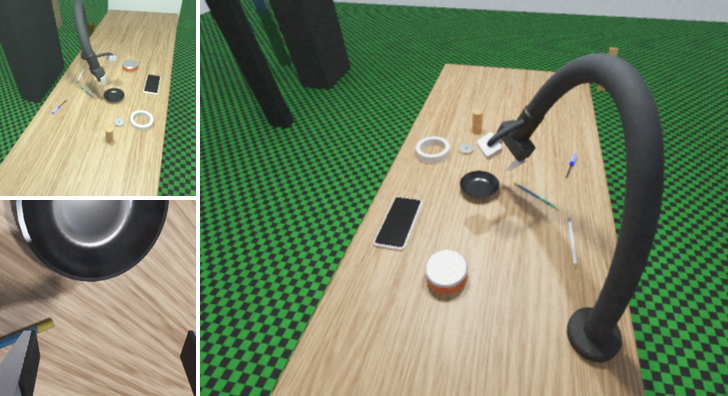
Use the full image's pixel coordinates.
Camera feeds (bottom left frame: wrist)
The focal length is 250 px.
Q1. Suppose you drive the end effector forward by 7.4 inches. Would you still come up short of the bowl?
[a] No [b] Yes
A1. a

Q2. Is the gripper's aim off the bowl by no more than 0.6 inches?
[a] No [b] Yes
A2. a

